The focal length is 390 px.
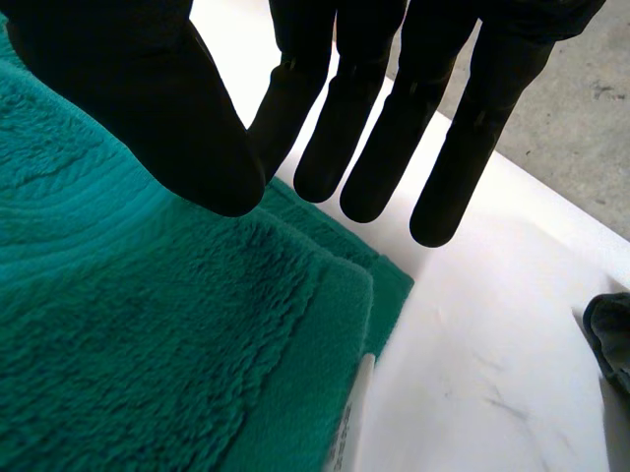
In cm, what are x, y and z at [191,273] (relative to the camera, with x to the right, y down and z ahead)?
(-3.4, 1.2, 11.0)

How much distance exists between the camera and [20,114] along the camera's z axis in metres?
0.119

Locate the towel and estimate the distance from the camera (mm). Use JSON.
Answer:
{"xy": [149, 335], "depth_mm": 93}

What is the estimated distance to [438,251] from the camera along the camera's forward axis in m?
0.194

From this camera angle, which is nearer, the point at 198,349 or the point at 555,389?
the point at 198,349

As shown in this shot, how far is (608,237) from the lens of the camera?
397mm

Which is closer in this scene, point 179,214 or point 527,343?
point 179,214

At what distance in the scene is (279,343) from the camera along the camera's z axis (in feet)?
0.348

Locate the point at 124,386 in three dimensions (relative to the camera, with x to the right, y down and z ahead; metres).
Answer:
(-0.040, 0.033, 0.082)

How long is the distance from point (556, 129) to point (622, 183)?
90mm

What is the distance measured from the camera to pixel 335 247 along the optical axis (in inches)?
6.00

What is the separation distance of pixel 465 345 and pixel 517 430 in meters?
0.032

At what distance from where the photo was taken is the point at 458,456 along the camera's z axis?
0.370ft

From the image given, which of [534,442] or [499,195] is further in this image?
[499,195]

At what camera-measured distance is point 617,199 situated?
0.425 m

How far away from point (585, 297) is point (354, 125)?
200mm

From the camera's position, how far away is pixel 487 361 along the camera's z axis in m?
0.150

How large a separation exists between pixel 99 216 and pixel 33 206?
1.6 cm
